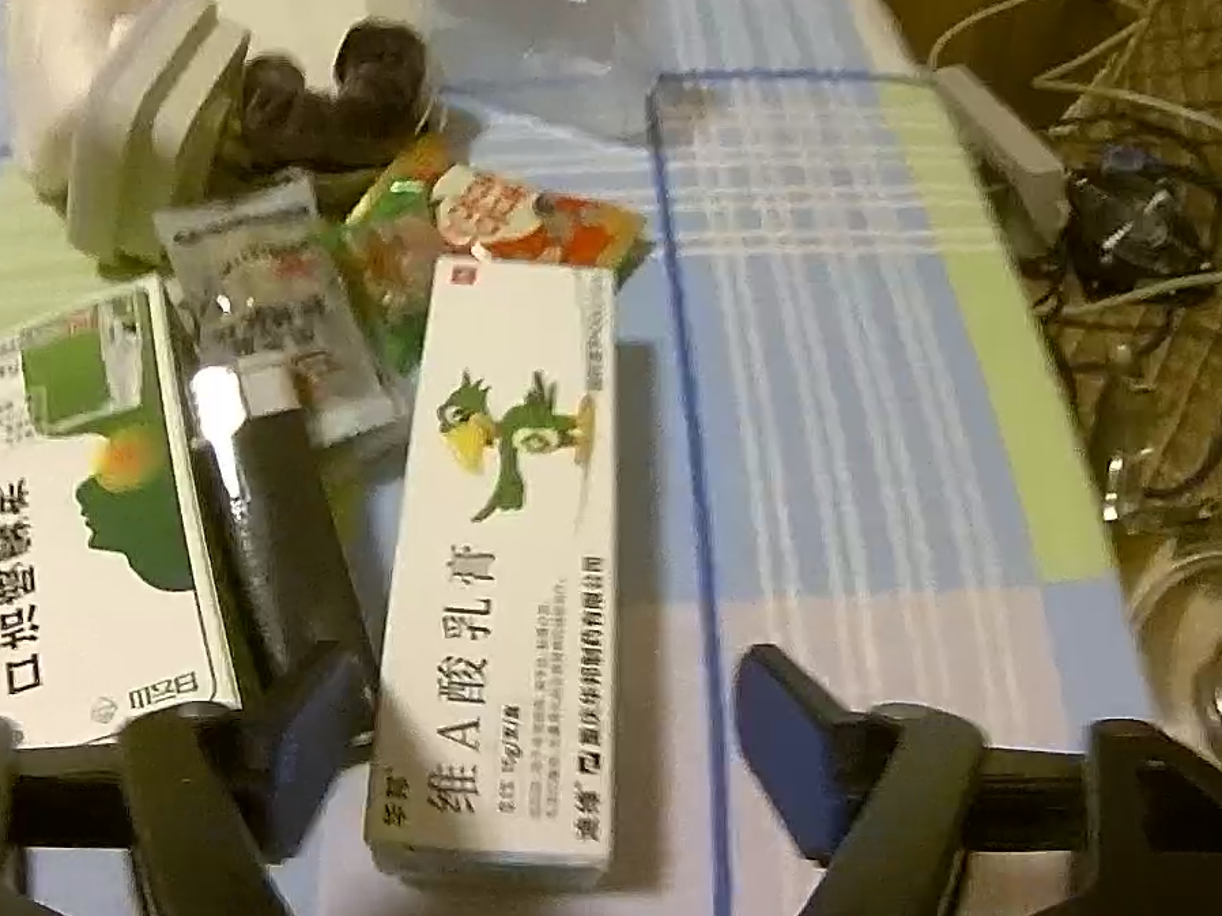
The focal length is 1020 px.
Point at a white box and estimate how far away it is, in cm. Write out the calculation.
Pixel: (496, 660)
Endpoints: (395, 565), (615, 574)
Span in pixels = sqrt((615 - 395)^2 + (574 - 565)^2) = 220 px
Actual span: about 3.9 cm
Depth = focal length * actual span / span in pixels = 1020 * 3.9 / 220 = 18.1 cm
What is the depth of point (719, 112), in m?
0.297
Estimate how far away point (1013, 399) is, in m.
0.229
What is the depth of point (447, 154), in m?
0.271
